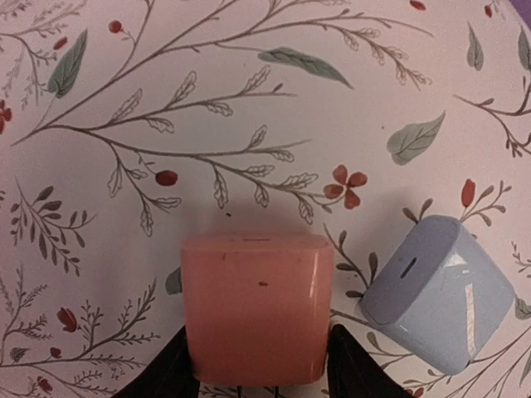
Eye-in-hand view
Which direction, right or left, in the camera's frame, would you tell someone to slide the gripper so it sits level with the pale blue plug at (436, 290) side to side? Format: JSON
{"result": "right"}
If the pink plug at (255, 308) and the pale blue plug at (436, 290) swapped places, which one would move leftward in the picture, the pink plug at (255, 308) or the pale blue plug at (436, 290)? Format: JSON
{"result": "the pale blue plug"}
